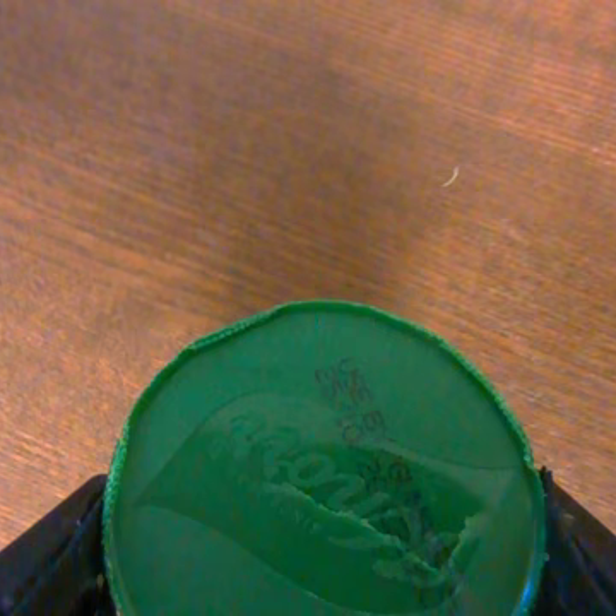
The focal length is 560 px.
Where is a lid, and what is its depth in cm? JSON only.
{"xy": [324, 490], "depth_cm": 7.4}
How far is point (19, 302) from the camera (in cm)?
20.0
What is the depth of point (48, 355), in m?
0.197
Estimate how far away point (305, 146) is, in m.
0.207
